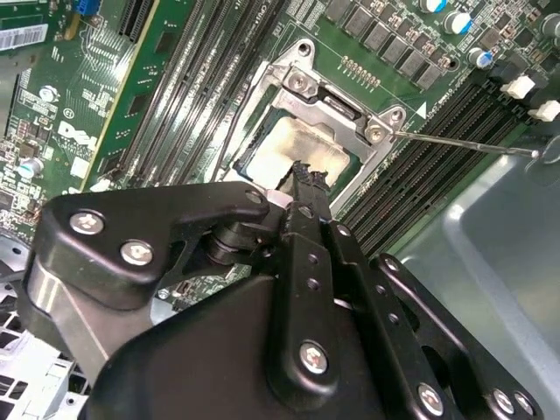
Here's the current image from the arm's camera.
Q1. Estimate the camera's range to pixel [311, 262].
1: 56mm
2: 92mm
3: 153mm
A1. 2: 92mm

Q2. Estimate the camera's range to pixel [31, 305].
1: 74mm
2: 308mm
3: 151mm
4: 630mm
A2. 1: 74mm

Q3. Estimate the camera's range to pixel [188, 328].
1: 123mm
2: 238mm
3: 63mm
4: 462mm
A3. 3: 63mm

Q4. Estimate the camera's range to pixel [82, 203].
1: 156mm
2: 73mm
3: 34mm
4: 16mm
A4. 2: 73mm

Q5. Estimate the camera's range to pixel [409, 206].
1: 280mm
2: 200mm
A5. 2: 200mm

